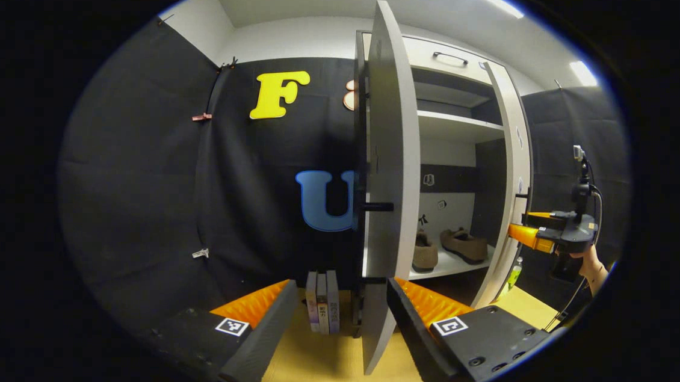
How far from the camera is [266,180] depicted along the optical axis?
35.26 inches

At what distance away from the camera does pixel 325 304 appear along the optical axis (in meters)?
0.620

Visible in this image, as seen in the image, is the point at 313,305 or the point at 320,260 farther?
the point at 320,260

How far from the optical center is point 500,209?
1.701ft

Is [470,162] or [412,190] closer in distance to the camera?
[412,190]

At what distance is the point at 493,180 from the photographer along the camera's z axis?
56.6 centimetres

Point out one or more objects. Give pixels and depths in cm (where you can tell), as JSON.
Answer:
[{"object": "floor", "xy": [330, 357]}, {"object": "shoe cabinet", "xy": [451, 153], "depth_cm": 69.3}]

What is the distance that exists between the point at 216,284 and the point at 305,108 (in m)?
1.201

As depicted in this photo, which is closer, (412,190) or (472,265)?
(412,190)

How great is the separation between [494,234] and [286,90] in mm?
1220

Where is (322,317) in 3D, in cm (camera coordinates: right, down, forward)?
(-7.1, 58.3, 62.6)

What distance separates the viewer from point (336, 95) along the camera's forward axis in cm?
89.6

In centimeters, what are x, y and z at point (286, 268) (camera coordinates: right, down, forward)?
(-28.6, 47.2, 93.0)

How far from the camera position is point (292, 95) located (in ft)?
2.850

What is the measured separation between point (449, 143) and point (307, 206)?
72.1cm

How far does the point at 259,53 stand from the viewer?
85.8 centimetres

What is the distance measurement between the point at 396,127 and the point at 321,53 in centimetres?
112.0

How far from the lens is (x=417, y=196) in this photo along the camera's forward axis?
0.557 feet
